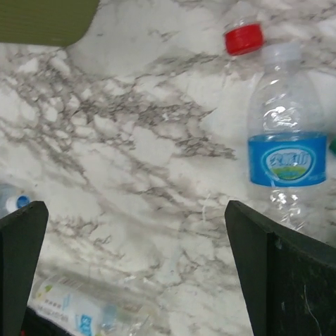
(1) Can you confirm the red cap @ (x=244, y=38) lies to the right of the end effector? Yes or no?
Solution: Yes.
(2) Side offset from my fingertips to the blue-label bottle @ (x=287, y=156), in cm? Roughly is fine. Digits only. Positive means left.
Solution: -12
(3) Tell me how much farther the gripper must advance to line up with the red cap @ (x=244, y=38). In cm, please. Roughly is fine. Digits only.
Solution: 17
